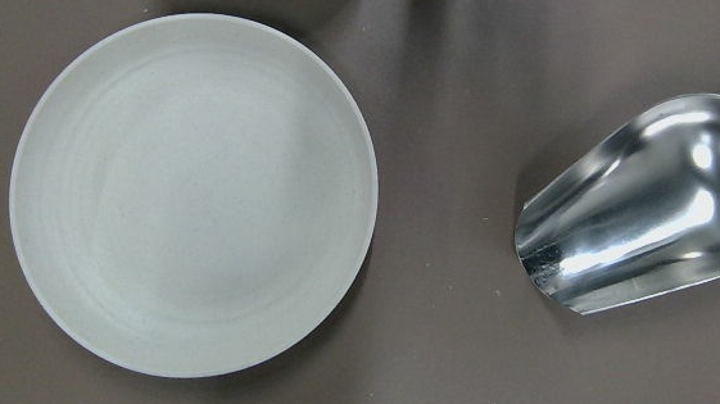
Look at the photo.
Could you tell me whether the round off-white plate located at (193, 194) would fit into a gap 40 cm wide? yes
